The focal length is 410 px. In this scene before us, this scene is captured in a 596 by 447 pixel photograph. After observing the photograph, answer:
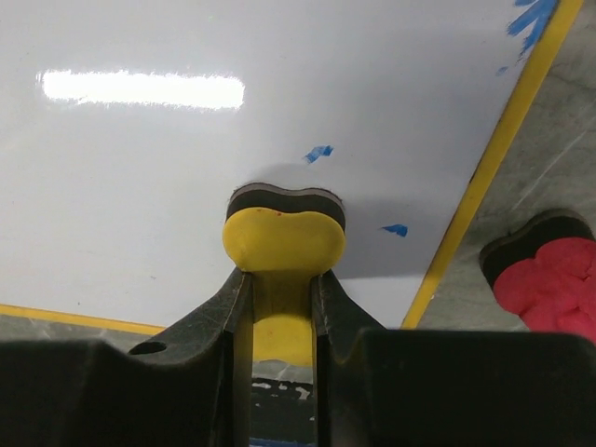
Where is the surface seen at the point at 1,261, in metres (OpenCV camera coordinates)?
(-0.117, 0.015, 0.160)

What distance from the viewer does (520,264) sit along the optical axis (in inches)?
5.09

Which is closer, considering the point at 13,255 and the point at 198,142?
the point at 198,142

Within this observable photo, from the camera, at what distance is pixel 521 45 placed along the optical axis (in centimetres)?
10.2

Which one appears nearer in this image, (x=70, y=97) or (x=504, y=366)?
(x=504, y=366)

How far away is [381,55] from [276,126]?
0.035 m

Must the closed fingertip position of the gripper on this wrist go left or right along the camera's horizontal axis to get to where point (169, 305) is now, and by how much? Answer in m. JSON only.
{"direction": "left", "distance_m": 0.051}

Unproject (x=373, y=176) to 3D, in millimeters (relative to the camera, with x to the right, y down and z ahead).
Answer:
(24, -15, 129)

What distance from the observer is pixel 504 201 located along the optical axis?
134mm

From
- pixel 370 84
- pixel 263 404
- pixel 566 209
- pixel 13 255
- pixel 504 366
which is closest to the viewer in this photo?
pixel 504 366

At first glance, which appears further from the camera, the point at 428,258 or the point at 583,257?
the point at 428,258

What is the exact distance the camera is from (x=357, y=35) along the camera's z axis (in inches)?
4.08

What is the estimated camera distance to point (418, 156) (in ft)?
0.407

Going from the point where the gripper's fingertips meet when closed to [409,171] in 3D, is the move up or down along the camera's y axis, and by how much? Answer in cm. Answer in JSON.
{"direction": "up", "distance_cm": 3.4}

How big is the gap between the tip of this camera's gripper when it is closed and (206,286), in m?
0.037

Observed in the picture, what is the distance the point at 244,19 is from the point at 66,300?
0.138 m

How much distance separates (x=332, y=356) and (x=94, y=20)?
0.102 meters

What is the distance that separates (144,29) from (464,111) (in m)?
0.090

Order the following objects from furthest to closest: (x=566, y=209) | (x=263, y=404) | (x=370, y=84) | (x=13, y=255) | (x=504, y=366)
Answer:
1. (x=263, y=404)
2. (x=13, y=255)
3. (x=566, y=209)
4. (x=370, y=84)
5. (x=504, y=366)

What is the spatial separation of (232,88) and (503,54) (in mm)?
73

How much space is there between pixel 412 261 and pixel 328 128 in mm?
62

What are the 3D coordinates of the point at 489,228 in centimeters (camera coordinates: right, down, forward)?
(6.7, 0.2, 14.0)

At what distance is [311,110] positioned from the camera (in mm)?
116

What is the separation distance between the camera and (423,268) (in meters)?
0.152

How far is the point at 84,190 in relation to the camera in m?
0.137

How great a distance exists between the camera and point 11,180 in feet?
0.448

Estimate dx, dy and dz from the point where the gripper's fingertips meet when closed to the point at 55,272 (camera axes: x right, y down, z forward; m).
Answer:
(-0.094, 0.002, 0.013)
